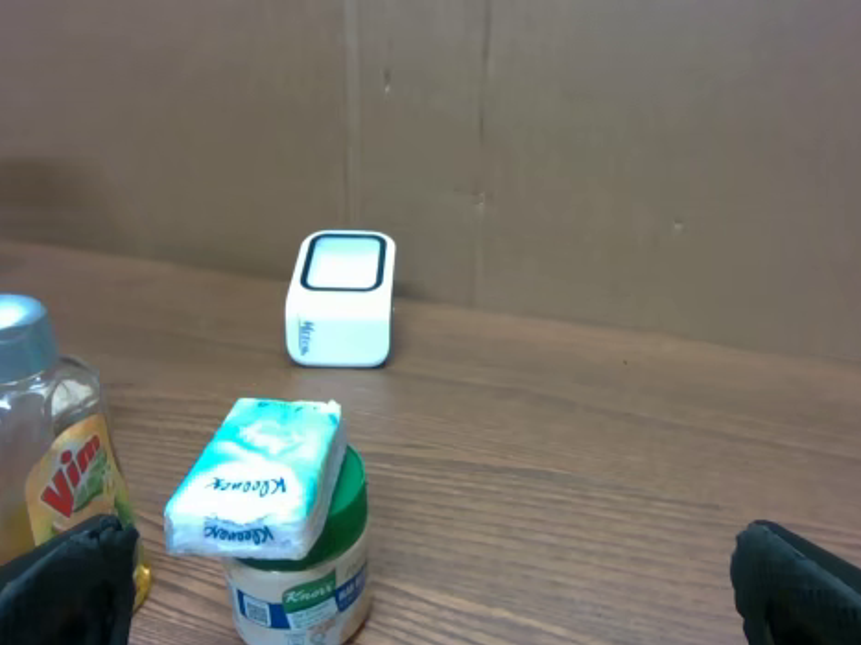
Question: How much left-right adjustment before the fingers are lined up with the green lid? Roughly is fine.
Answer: 44 millimetres to the left.

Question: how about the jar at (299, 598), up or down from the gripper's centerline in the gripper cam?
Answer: Down.

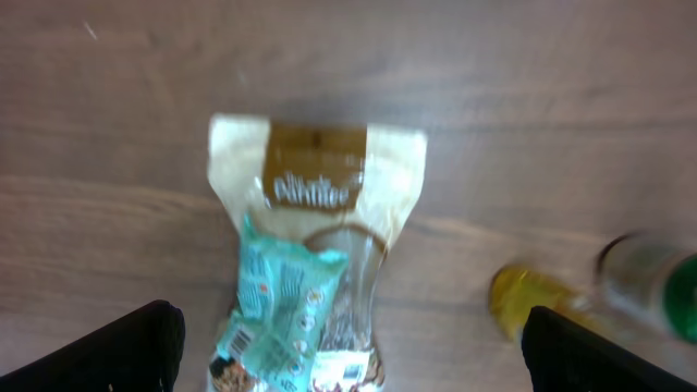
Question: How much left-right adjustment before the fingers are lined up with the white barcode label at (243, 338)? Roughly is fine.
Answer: 78 millimetres to the left.

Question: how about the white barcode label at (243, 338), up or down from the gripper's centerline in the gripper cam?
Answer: Down.

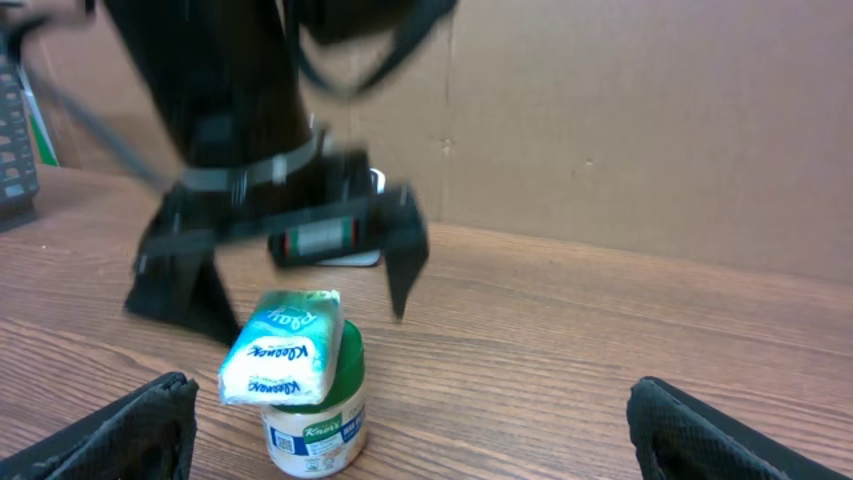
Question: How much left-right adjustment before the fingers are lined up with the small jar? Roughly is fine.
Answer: 63 millimetres to the left.

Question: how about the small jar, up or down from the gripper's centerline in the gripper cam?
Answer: Down.

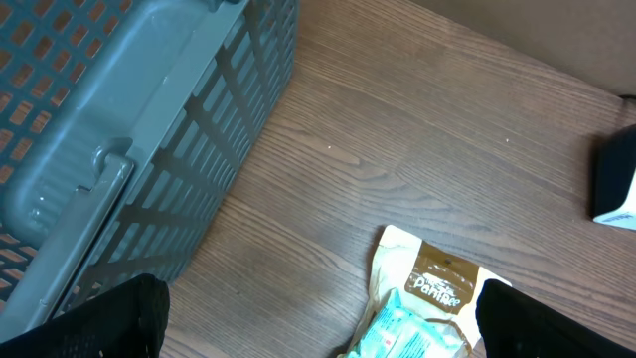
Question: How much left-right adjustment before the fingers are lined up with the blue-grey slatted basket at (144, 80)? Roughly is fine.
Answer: 229 millimetres to the left.

